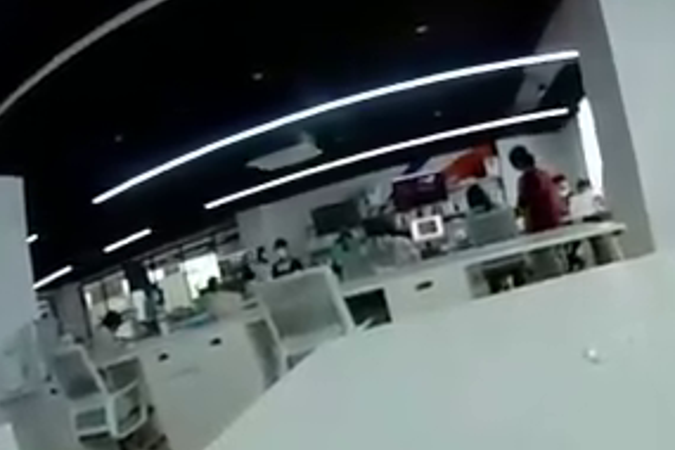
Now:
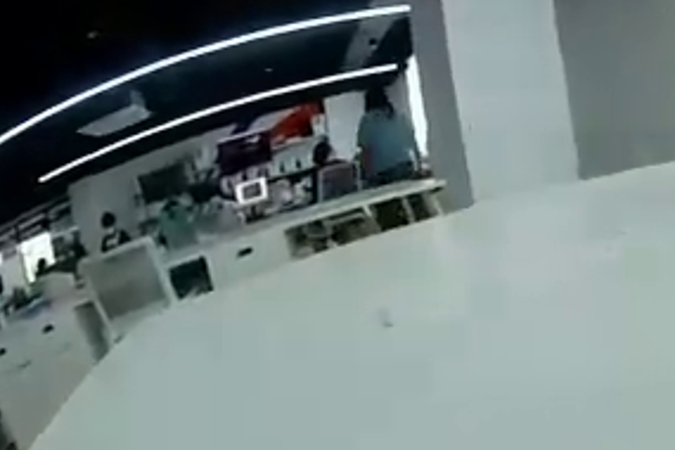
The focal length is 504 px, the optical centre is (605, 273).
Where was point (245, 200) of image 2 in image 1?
[420, 236]
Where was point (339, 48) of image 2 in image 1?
[508, 93]
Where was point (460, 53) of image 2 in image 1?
[632, 97]
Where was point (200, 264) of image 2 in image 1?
[376, 294]
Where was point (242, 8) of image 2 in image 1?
[406, 55]
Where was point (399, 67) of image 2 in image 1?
[570, 111]
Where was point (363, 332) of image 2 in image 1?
[572, 366]
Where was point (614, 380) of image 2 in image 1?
out of view
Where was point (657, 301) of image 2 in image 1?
out of view
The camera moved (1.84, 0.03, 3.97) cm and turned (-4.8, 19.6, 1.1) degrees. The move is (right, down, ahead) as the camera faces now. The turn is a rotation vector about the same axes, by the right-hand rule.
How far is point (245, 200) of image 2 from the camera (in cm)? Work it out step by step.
Same point in image 1: (420, 236)
Lens distortion: too large to triangulate
Depth ≈ 301.3 cm
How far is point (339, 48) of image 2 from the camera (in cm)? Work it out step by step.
Same point in image 1: (508, 93)
Lens distortion: too large to triangulate
Depth ≈ 451.3 cm
